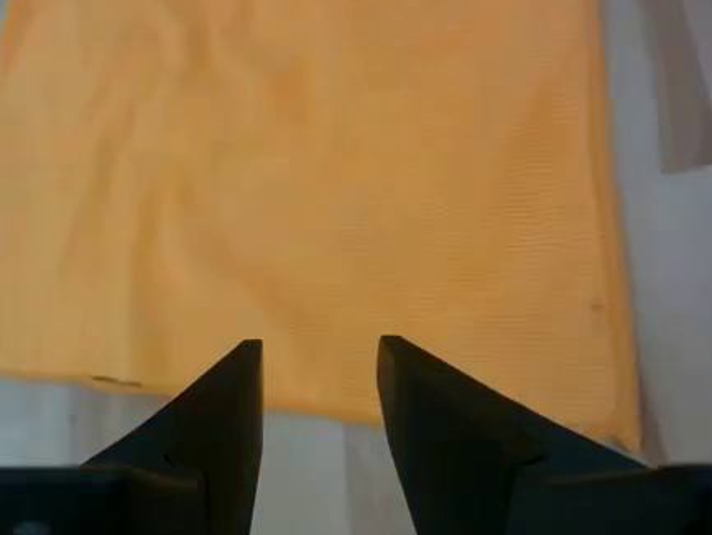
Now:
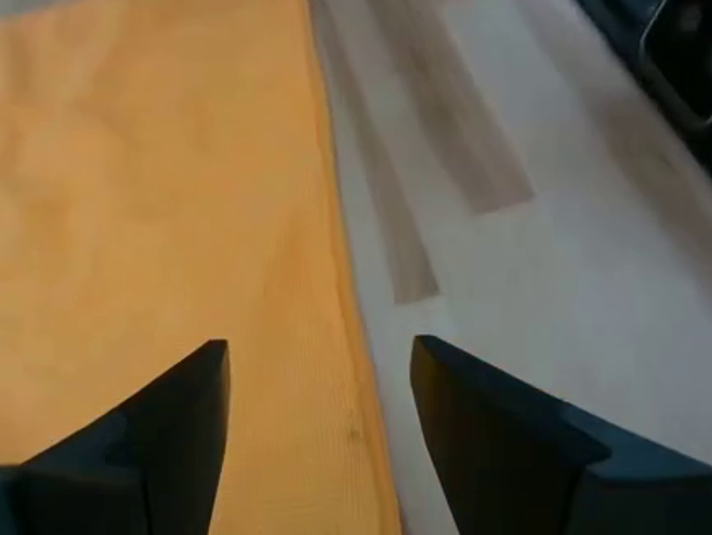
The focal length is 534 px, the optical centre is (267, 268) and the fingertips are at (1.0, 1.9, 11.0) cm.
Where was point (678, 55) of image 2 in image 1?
out of view
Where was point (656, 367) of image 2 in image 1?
out of view
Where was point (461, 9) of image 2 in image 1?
out of view
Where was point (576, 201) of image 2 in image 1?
out of view
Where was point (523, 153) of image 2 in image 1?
out of view
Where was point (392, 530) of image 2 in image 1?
[628, 392]
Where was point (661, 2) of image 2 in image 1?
out of view
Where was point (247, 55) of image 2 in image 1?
out of view
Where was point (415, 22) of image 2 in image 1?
out of view
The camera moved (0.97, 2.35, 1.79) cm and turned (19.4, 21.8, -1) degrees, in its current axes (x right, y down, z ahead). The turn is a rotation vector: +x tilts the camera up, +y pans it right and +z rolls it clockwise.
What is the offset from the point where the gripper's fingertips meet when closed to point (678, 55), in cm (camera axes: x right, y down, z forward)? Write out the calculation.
Match in image 1: out of view, so can't triangulate
Estimated depth ≈ 17.8 cm
Right of the camera ≈ 13.9 cm
Down from the camera ≈ -7.2 cm
Offset = (right, down, depth) - fingertips = (13.9, -7.2, 17.8) - (1.0, 1.9, 11.0) = (12.9, -9.1, 6.8) cm
Would the fingertips close on that exact spot? no
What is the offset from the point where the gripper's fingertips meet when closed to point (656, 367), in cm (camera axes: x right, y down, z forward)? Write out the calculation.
Match in image 1: out of view, so can't triangulate
Estimated depth ≈ 15.5 cm
Right of the camera ≈ 11.5 cm
Down from the camera ≈ 2.9 cm
Offset = (right, down, depth) - fingertips = (11.5, 2.9, 15.5) - (1.0, 1.9, 11.0) = (10.5, 1.0, 4.5) cm
Would the fingertips close on that exact spot? no
